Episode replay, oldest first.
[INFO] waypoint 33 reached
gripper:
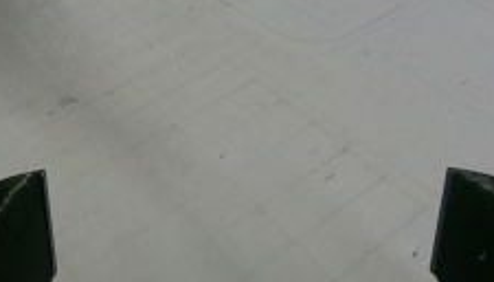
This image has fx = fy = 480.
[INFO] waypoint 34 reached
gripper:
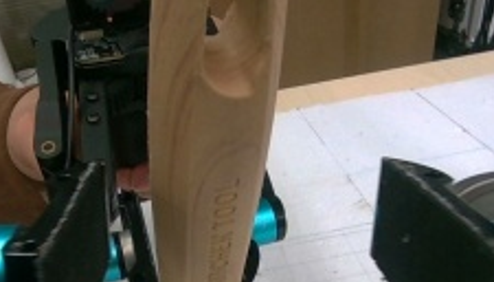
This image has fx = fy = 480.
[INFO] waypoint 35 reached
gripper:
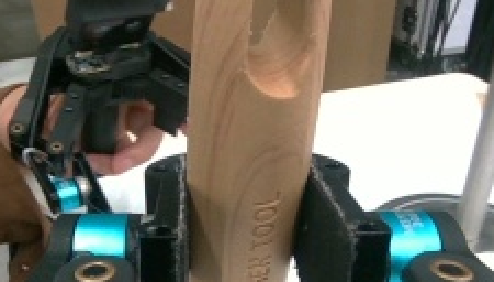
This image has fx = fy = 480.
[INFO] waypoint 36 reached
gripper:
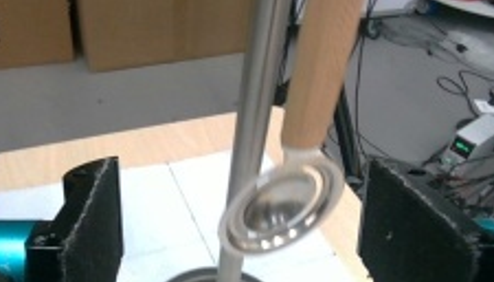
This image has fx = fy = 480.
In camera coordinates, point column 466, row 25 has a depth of two thousand six hundred ninety-three millimetres.
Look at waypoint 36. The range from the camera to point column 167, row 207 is five hundred forty-six millimetres.
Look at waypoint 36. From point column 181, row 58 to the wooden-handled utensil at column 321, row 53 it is one thousand nine hundred thirty-two millimetres.
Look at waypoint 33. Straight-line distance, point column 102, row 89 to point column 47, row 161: fifty millimetres.
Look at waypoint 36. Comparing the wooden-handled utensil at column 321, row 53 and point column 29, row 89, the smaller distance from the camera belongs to the wooden-handled utensil at column 321, row 53.
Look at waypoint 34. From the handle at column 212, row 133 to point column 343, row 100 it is five hundred six millimetres.
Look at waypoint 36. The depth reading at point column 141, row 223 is five hundred twenty-three millimetres.
